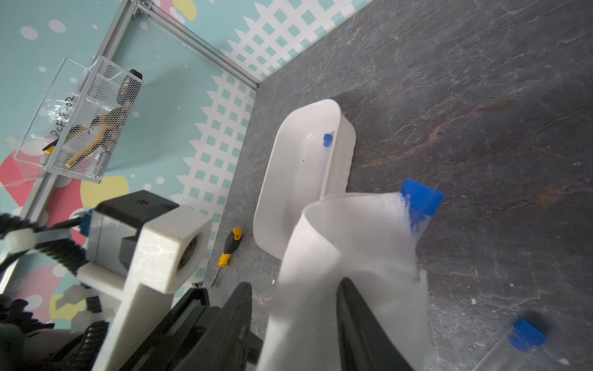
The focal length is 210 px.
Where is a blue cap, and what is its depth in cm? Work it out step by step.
Location: (528, 336)
Edges: (516, 349), (534, 326)
Size in pixels = √((534 − 516)² + (349 − 326)²) = 29 px
True size ≈ 2.2 cm
Depth = focal length × true size / size in pixels = 210 × 2.2 / 29 = 15.9 cm
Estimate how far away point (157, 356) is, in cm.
11.2
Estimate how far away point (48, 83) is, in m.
0.51
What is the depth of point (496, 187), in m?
0.20
